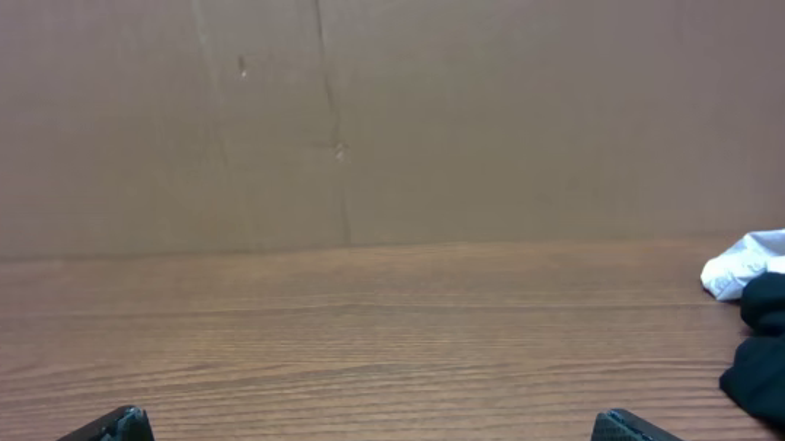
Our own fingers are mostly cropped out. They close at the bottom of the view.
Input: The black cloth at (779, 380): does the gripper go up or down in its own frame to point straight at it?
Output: down
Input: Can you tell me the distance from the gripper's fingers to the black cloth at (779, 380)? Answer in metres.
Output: 0.360
